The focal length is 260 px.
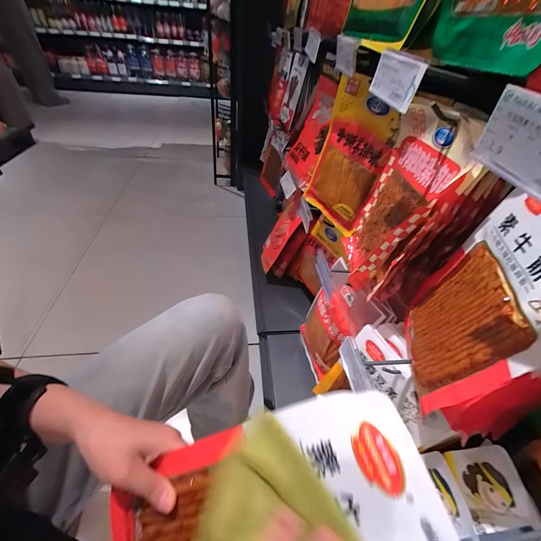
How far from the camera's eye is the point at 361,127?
19.72 inches

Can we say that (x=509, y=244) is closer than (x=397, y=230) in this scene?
Yes

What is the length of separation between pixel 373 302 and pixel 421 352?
0.158m

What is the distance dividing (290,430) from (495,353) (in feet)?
0.647

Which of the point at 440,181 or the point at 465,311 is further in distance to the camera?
the point at 440,181

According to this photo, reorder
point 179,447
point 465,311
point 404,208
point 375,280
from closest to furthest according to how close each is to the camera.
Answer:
point 179,447
point 465,311
point 404,208
point 375,280

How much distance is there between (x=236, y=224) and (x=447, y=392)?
1.295 meters

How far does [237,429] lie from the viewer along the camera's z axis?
0.672ft

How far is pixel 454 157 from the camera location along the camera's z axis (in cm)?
31.1

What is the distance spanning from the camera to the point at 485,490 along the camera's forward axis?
1.093ft

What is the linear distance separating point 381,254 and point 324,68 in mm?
537

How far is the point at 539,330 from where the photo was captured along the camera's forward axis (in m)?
0.203

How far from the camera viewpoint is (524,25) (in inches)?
8.80

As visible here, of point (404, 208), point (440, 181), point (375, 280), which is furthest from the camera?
point (375, 280)

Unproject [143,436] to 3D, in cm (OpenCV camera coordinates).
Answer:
(-11.0, 14.3, 22.3)

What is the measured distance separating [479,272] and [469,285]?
0.70 inches

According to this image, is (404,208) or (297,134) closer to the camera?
(404,208)

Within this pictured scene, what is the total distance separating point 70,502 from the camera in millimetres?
318

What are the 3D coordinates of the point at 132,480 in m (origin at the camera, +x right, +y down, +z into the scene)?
(-0.111, 0.169, 0.208)

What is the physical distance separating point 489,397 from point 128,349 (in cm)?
41.3

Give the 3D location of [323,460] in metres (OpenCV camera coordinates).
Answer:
(0.036, 0.129, 0.175)

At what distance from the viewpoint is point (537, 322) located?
0.207m

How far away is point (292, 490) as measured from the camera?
175mm
